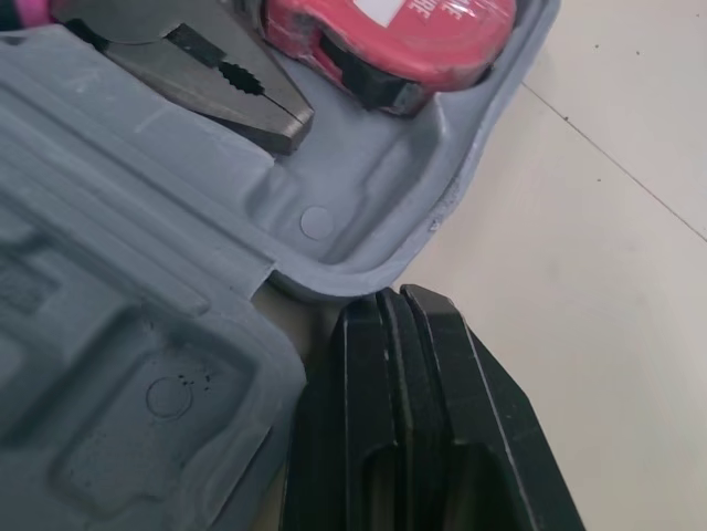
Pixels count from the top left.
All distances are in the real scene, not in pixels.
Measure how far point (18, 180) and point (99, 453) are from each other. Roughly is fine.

47 millimeters

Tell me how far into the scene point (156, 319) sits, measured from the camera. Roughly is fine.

77 millimeters

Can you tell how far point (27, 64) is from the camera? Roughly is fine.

83 millimeters

